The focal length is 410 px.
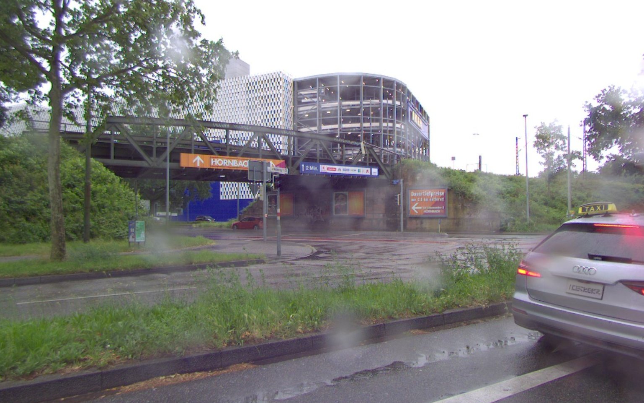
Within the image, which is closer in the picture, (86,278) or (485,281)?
(485,281)

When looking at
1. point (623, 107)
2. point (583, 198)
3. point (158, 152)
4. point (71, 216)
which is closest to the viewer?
point (71, 216)

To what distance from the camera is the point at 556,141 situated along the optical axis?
47.0 metres

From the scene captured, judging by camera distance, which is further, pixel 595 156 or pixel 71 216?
pixel 595 156

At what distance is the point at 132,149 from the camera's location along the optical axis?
31250 mm

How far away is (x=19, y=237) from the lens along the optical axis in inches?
743

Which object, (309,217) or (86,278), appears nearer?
(86,278)

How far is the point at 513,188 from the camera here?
145 ft

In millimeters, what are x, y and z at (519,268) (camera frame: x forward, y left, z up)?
(4588, -2171, -711)

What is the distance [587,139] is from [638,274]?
2716 inches

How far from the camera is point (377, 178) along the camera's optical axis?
145 feet

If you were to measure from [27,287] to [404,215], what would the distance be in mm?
35641

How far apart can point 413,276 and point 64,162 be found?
24.5 meters

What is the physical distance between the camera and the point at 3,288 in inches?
369

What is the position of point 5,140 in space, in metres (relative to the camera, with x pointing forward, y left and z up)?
(25.02, 19.56, 3.61)

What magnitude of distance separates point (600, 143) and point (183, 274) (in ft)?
196

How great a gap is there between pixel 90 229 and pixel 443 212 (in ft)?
99.6

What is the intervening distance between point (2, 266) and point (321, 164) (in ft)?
98.2

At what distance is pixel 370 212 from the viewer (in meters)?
43.2

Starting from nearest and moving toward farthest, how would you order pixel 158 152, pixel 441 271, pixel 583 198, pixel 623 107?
pixel 441 271, pixel 158 152, pixel 583 198, pixel 623 107

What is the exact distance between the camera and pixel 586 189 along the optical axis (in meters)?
54.8

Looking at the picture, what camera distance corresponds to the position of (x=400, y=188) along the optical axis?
42045mm

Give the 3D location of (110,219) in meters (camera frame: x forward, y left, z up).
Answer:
(21.57, 11.22, -0.91)
